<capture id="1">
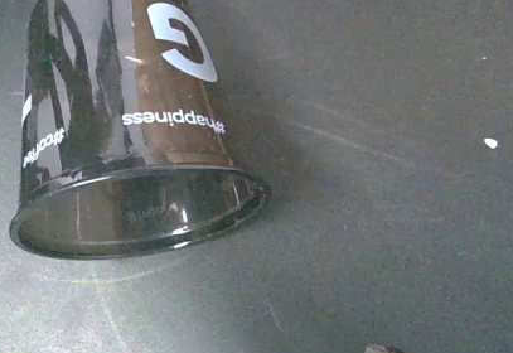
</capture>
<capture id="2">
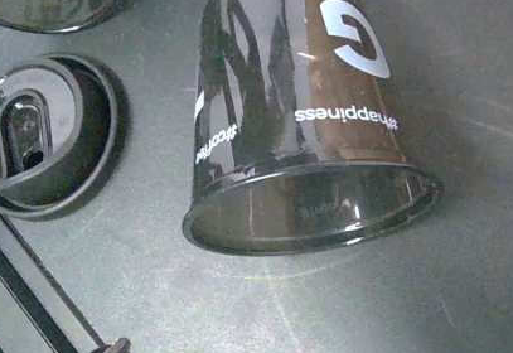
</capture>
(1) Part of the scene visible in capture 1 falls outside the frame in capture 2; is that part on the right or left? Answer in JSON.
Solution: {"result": "right"}
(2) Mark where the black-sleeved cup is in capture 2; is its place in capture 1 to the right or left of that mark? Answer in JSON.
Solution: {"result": "left"}
